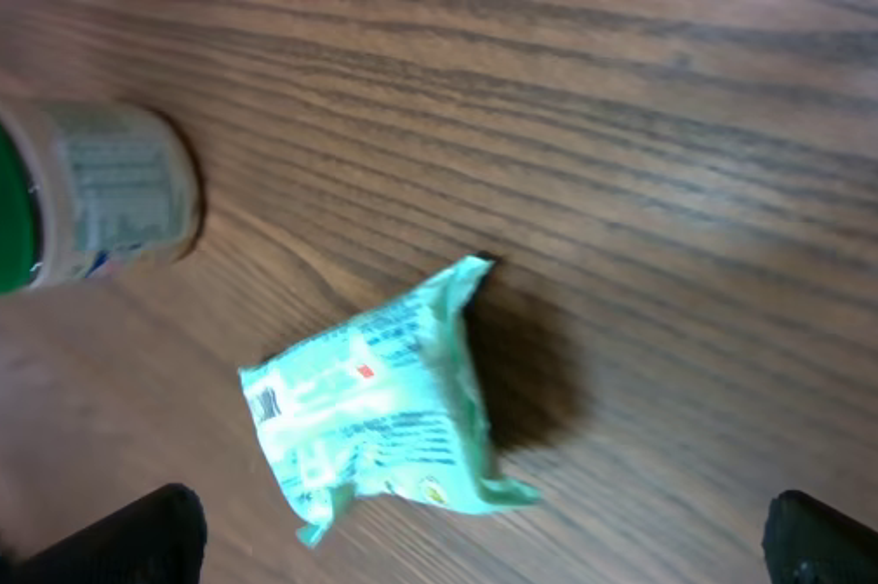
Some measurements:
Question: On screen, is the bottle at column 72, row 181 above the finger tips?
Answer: yes

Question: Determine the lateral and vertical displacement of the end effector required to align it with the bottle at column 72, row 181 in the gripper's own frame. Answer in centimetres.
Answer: 14.2 cm to the left, then 3.3 cm up

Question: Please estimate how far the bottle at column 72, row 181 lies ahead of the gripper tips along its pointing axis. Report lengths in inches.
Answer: approximately 4.5 in

